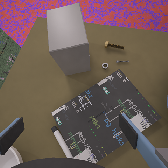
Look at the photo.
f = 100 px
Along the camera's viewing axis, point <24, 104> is 227 mm out.
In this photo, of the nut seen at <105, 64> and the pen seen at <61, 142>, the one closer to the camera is the pen.
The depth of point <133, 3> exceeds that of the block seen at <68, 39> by 967 mm.
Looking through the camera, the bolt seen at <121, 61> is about 230 mm away.
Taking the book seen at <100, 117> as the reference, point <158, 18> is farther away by 838 mm.
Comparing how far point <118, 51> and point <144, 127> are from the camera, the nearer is point <144, 127>.
